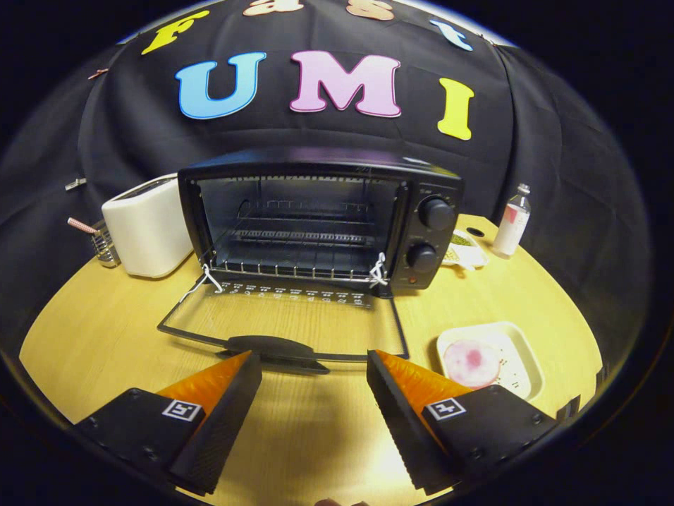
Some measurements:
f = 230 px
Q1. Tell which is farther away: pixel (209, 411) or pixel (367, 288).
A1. Pixel (367, 288).

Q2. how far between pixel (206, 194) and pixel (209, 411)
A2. ~254 millimeters.

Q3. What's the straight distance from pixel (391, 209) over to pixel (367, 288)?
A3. ~118 millimeters.

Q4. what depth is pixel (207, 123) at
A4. ~541 millimeters.

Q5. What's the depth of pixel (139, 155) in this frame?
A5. ~519 millimeters.

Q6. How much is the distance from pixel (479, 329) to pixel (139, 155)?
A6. ~1066 millimeters.

